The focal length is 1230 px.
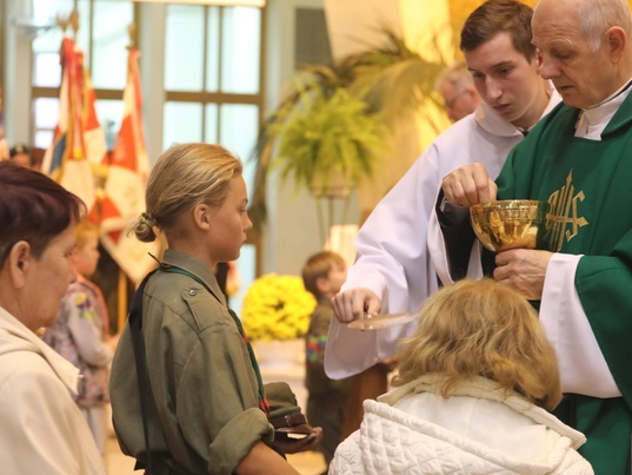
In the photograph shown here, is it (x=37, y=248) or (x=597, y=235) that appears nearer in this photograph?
(x=37, y=248)

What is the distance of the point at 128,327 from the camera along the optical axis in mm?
2795

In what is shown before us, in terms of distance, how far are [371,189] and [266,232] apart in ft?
19.9

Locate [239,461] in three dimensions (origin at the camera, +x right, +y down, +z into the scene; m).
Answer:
(-0.16, 0.47, 2.60)

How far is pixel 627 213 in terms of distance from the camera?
2782mm

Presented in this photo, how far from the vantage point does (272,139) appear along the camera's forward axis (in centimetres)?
1395

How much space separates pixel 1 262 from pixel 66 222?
13 cm

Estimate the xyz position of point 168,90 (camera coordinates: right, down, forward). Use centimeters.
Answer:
(-208, -208, 1743)

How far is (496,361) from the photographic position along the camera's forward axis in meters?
2.37

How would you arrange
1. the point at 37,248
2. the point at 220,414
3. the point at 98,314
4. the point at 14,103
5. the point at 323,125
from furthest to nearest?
the point at 14,103 → the point at 323,125 → the point at 98,314 → the point at 220,414 → the point at 37,248

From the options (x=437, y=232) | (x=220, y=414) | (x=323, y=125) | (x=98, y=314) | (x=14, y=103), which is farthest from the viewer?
(x=14, y=103)

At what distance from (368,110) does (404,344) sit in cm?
839

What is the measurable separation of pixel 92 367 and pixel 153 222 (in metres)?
3.71

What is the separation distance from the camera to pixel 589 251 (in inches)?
112

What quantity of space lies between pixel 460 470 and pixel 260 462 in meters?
0.52

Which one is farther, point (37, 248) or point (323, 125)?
point (323, 125)

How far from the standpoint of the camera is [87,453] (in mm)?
2083

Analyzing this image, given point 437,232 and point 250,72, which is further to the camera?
point 250,72

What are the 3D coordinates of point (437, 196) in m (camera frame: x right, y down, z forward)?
(0.32, -0.11, 3.31)

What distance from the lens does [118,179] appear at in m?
9.72

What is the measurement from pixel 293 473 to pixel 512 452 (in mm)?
560

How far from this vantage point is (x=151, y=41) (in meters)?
17.1

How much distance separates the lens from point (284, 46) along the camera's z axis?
1722cm
